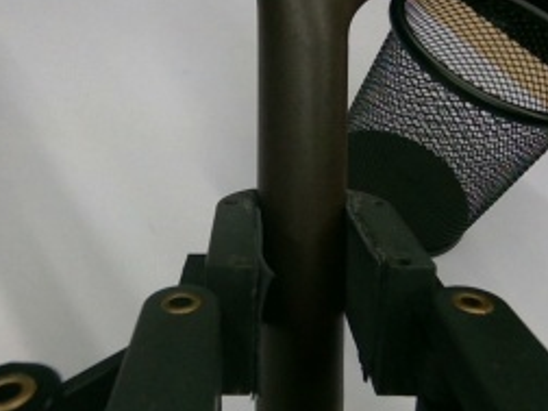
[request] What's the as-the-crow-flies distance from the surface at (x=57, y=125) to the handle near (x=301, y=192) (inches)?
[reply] Just about 8 inches.
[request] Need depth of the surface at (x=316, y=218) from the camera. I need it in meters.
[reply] Approximately 0.08 meters.
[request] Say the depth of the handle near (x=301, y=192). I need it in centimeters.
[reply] The depth is 8 centimeters.
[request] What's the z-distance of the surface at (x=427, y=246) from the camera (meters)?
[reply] Roughly 0.23 meters.
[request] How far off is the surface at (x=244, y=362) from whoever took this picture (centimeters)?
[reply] 7 centimeters, roughly.
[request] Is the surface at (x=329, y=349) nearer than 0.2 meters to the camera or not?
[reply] yep
